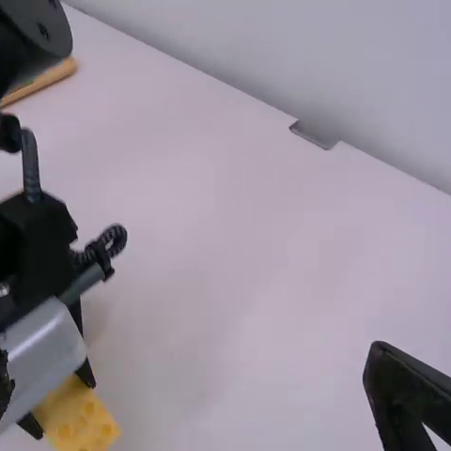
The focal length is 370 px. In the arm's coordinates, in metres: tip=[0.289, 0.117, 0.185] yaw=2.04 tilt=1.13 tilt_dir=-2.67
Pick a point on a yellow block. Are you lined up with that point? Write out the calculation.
Yellow block: at (73, 417)
Where the gripper would land if it went straight down: below the image
Error right in the image: about -0.063 m
Error up in the image: about 0.014 m
Image right, in the arm's axes = (cos(yaw), sin(yaw)) = (cos(2.04), sin(2.04)) = (-0.452, 0.892)
Image up, in the arm's axes = (-sin(yaw), cos(yaw)) = (-0.892, -0.452)
Move = error right * image right + error up * image up = -0.063 * (-0.452, 0.892) + 0.014 * (-0.892, -0.452) = (0.016, -0.063) m
New position = tip + move = (0.289, 0.117) + (0.016, -0.063) = (0.305, 0.054) m
Distance to move = sqrt(0.016^2 + (-0.063)^2) = 0.065 m
Lined up (within 0.02 m)? 0.065 >= 0.02, so no
